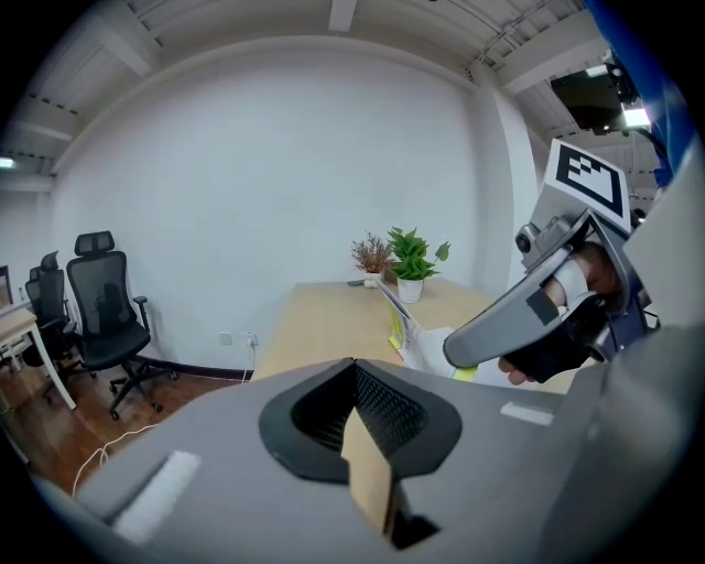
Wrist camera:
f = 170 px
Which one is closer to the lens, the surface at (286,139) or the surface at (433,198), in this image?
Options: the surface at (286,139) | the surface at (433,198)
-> the surface at (286,139)
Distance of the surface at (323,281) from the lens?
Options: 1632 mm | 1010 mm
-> 1010 mm
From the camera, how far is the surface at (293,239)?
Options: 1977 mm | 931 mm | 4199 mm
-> 931 mm
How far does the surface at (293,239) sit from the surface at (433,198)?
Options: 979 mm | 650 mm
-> 979 mm
